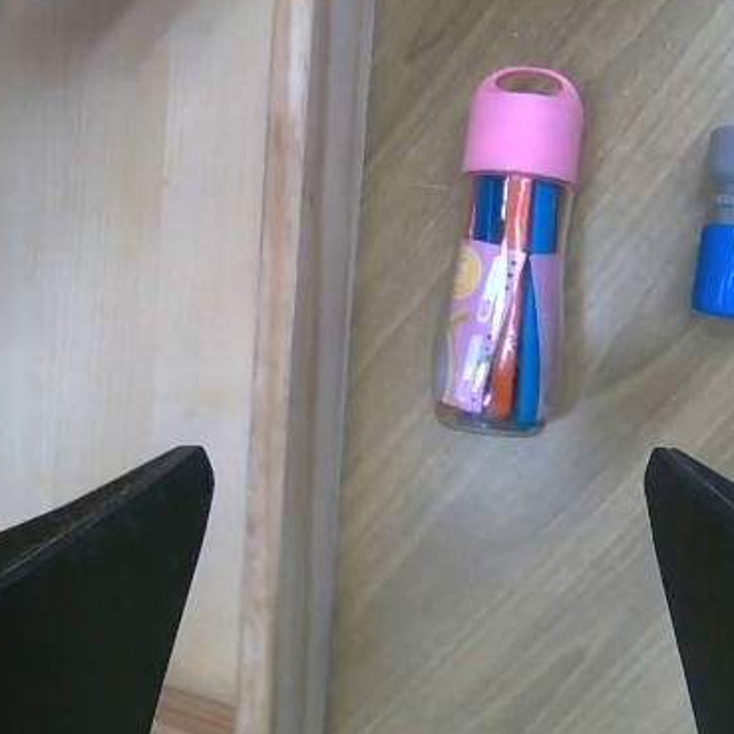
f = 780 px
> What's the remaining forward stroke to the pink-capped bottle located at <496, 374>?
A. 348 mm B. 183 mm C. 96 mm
C
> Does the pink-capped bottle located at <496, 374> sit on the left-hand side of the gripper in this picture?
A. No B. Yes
A
